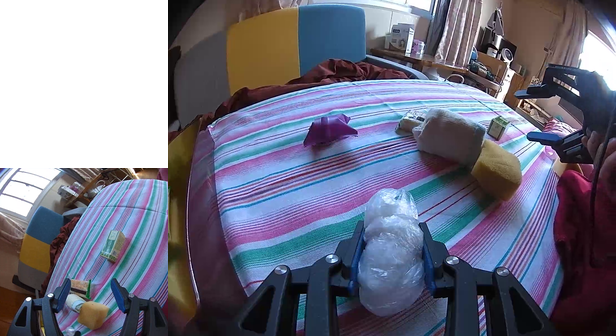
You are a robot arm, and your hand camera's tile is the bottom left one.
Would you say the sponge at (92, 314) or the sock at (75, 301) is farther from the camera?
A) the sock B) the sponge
A
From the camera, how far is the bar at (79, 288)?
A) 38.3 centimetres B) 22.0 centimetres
B
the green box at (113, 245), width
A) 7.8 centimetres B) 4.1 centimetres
B
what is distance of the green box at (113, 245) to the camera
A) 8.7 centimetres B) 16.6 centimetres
B
